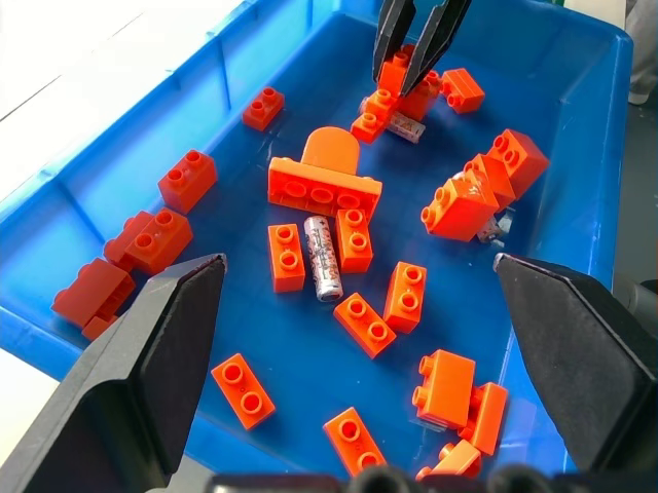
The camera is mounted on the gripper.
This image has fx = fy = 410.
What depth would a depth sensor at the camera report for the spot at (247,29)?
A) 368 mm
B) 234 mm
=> B
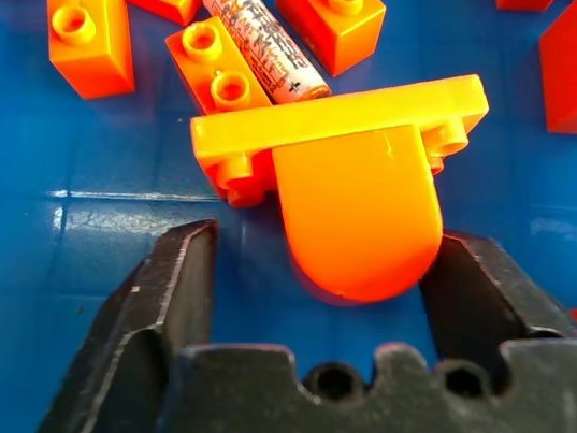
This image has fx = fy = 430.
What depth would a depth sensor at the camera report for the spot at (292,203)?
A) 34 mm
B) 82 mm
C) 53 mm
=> B
